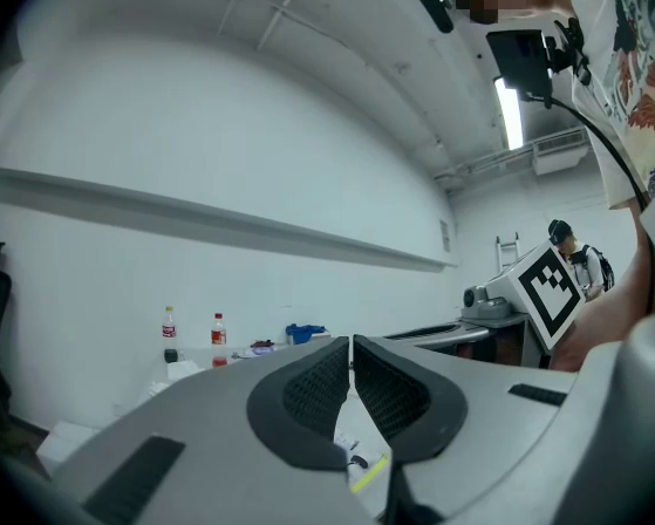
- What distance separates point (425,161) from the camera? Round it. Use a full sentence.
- Point (425,161) is at a depth of 2.1 m.
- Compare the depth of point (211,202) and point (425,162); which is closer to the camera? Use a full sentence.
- Between point (211,202) and point (425,162), the lens is nearest to point (211,202).
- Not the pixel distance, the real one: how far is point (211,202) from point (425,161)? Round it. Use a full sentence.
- Point (211,202) and point (425,161) sit about 2.7 m from each other.
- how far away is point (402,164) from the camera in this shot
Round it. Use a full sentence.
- The photo places point (402,164) at a depth of 1.8 m.
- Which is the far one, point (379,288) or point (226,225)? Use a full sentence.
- Of point (379,288) and point (226,225), the one farther from the camera is point (379,288).
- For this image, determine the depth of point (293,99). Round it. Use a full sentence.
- The photo places point (293,99) at a depth of 1.0 m.
